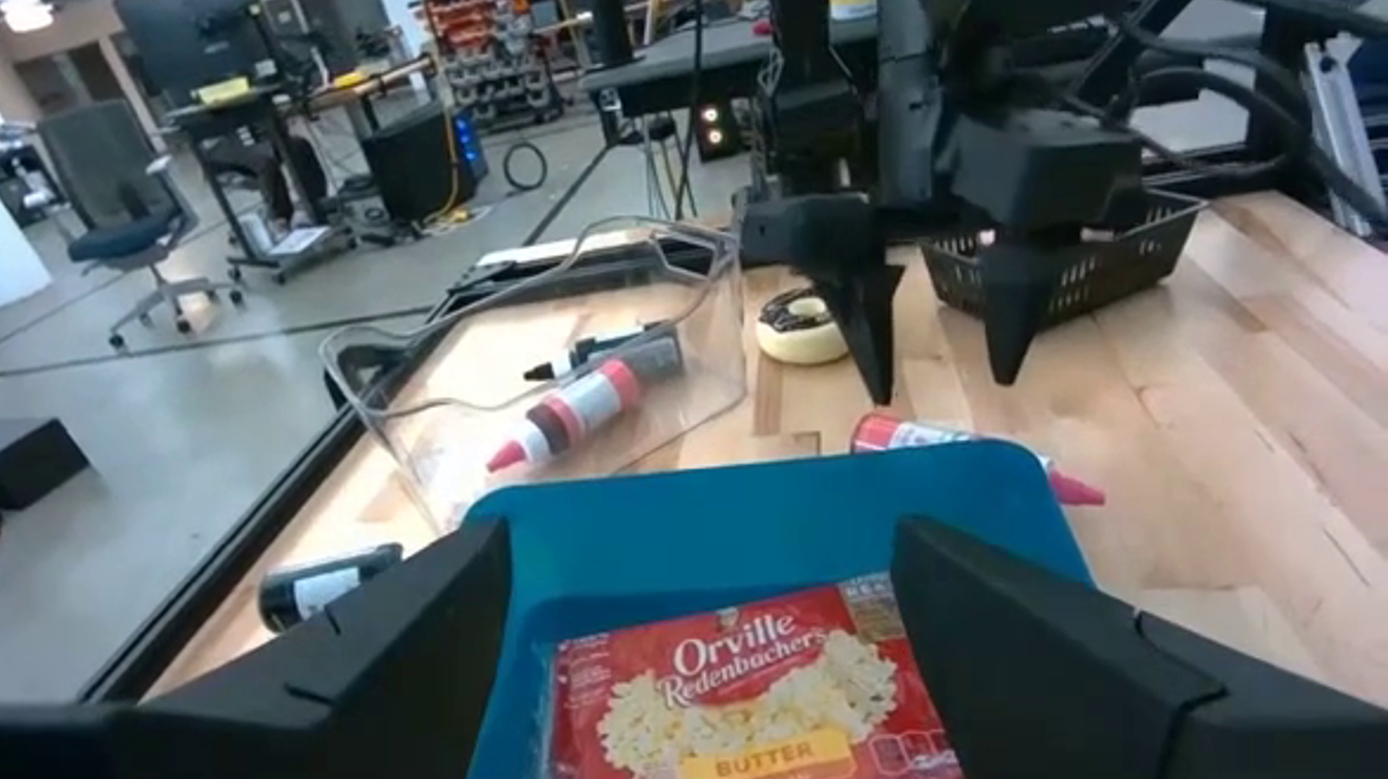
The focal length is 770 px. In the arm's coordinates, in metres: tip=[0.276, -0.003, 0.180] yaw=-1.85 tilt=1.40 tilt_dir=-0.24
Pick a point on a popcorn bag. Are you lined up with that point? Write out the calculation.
Popcorn bag: pixel (742, 711)
Going straight down, the gripper lands: below the picture
Gap right in the picture ≈ -0.011 m
Gap up in the picture ≈ 0.113 m
Picture right, in the arm's axes = (cos(yaw), sin(yaw)) = (cos(-1.85), sin(-1.85)) = (-0.276, -0.961)
Picture up, in the arm's axes = (-sin(yaw), cos(yaw)) = (0.961, -0.276)
Move = gap right × picture right + gap up × picture up = -0.011 × (-0.276, -0.961) + 0.113 × (0.961, -0.276) = (0.112, -0.021) m
Target = tip + move = (0.276, -0.003) + (0.112, -0.021) = (0.388, -0.024) m
Length of the move = √(0.112² + (-0.021)²) = 0.114 m
Lined up (within 0.02 m)? 0.114 ≥ 0.02, so no
